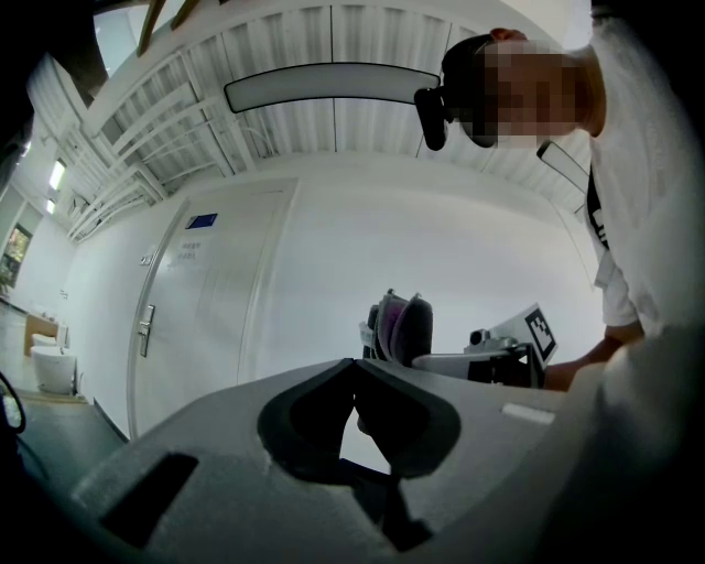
Question: Is the camera closer to the surface at (223, 306) than to the surface at (361, 171)? True or false?
Answer: true

Question: Would you say the surface at (462, 234) is behind the surface at (220, 331), depth-wise, from the camera's view? True or false?
Answer: true

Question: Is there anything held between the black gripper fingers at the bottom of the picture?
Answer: Nothing that can be seen

Question: Give the depth of the spot located at (398, 327) relative to the camera. (in millimeters)
Answer: approximately 135 millimetres

Question: Please determine how far apart the spot located at (398, 327) and the surface at (462, 234) are. (in millimeters)
Answer: approximately 1073 millimetres

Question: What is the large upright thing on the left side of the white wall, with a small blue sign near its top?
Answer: It is a closed white door.

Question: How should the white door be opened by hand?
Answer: Grip its metal lever handle and turn it before gently moving the door.

